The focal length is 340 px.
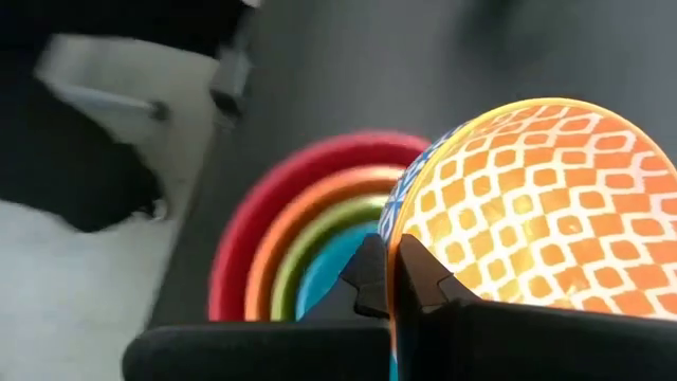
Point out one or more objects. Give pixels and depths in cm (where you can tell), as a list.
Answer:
- orange bowl (274,262): 24.7 cm
- blue bowl (330,277)
- lime green bowl (299,268): 25.4 cm

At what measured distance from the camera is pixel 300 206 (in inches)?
10.19

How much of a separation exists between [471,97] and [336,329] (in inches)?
16.33

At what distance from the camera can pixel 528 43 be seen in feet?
1.363

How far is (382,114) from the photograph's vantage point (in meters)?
0.370

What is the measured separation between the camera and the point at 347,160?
0.901ft

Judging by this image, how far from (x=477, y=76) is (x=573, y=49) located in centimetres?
12.4

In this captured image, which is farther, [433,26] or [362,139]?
[433,26]

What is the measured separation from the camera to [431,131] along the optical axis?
38.2cm

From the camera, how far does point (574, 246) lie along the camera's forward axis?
0.152 meters

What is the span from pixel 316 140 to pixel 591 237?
0.249m

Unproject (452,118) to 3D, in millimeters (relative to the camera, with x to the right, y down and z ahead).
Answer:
(129, -85, 391)

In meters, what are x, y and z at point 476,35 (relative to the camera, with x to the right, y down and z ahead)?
(0.167, -0.191, 0.416)

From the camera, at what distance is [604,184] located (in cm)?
14.4

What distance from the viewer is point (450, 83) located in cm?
39.8

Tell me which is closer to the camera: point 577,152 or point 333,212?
point 577,152

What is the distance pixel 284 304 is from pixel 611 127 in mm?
213
